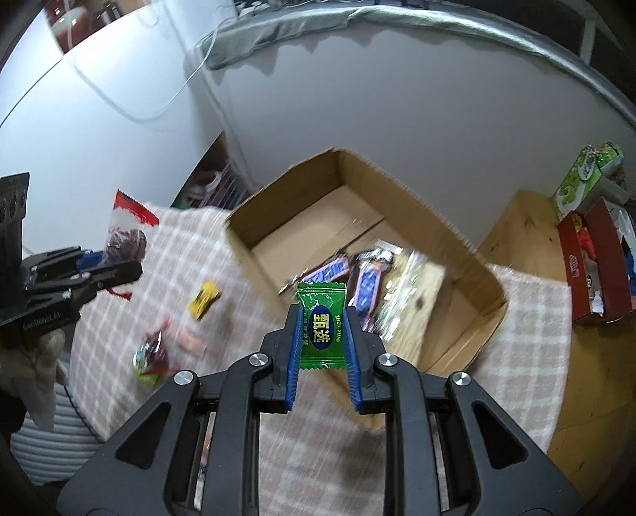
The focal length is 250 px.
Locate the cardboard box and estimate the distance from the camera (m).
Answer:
[469,246], 0.192 m

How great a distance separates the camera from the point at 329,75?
1.541ft

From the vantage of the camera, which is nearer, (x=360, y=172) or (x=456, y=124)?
(x=360, y=172)

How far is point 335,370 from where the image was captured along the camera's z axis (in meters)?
0.216

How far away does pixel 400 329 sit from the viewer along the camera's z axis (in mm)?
192

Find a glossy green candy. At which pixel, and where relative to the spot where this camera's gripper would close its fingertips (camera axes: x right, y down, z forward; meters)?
(322, 327), offset (0.000, 0.001, -0.012)

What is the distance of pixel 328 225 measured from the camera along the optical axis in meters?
0.295

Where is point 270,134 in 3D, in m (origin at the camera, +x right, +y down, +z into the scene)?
(-0.152, -0.364, 0.691)

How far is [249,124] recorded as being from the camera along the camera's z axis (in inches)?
26.38

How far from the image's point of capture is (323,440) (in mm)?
189

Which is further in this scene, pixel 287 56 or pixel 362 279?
pixel 287 56

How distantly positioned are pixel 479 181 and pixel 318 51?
22.40 inches

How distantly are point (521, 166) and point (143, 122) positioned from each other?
998 mm

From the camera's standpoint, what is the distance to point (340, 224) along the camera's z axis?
29.3 centimetres

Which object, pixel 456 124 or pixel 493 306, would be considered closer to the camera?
pixel 493 306

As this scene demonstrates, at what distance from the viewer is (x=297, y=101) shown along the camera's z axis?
560mm

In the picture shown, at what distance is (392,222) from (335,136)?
0.466 meters

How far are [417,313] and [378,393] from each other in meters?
0.146

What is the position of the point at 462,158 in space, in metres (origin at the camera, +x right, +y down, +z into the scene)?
(0.397, -0.255, 0.559)

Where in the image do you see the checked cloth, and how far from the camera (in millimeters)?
(524,317), 201 millimeters
